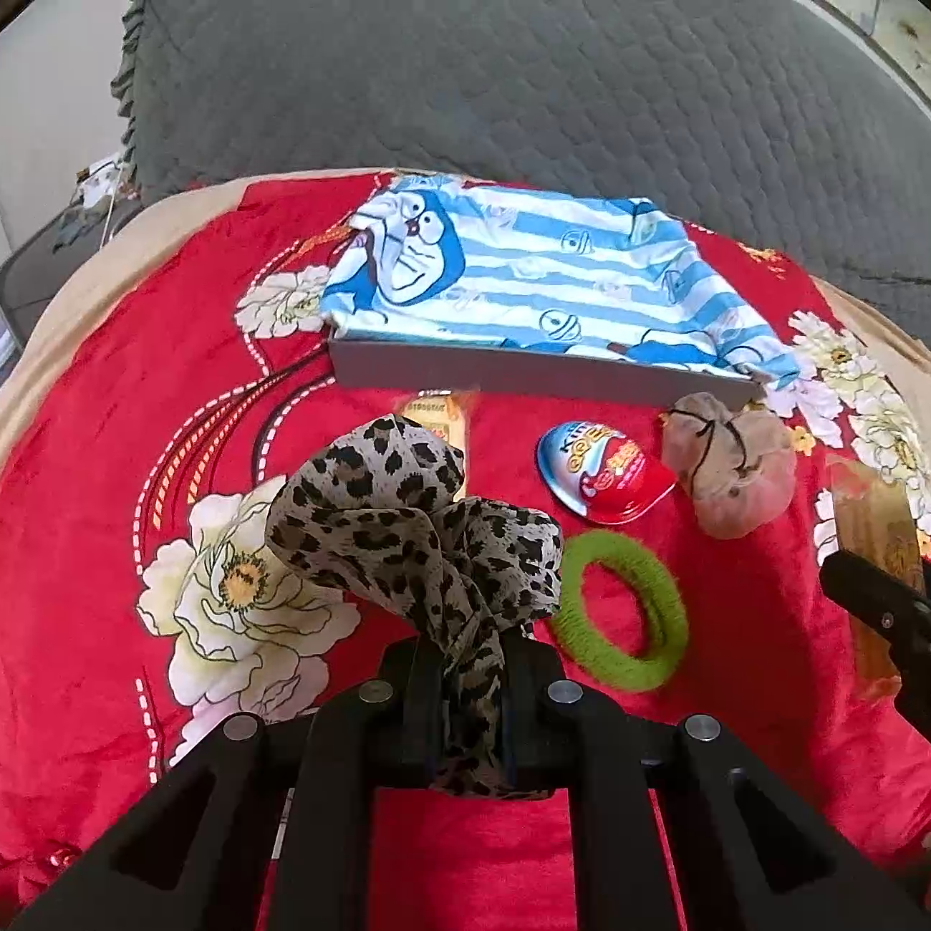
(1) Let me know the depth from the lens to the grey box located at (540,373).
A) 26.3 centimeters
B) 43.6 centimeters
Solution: A
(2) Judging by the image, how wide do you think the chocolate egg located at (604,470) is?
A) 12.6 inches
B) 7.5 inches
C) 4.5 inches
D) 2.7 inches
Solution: D
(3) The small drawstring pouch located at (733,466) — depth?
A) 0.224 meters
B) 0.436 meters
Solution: A
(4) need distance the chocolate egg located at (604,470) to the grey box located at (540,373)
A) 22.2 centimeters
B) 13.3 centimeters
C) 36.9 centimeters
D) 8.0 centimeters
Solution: D
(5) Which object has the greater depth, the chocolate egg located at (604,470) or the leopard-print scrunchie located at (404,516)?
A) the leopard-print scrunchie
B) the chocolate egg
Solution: B
